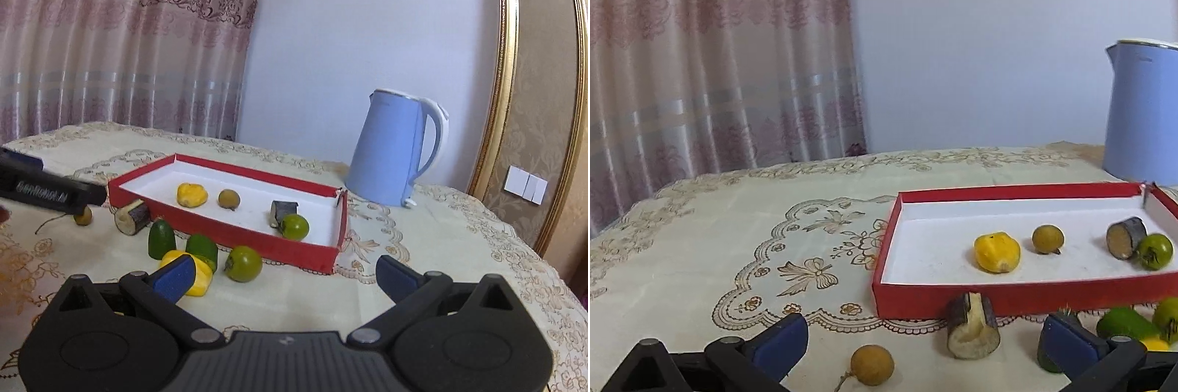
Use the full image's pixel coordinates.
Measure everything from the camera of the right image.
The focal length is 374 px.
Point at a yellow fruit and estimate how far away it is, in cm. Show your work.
Location: (997, 252)
Edge pixels: (973, 255), (1021, 250)
Span in pixels = √((1021 − 973)² + (255 − 250)²) = 48 px
Actual span ≈ 4.4 cm
Distance = focal length × actual span ÷ span in pixels = 374 × 4.4 ÷ 48 = 34.3 cm
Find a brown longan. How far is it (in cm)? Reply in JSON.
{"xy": [1048, 238], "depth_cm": 34.1}
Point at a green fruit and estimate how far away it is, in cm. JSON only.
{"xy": [1154, 250], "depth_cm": 29.6}
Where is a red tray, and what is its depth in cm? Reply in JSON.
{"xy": [1049, 297], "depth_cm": 26.4}
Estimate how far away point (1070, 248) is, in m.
0.358
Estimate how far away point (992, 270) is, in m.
0.322
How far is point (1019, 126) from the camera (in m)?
1.251
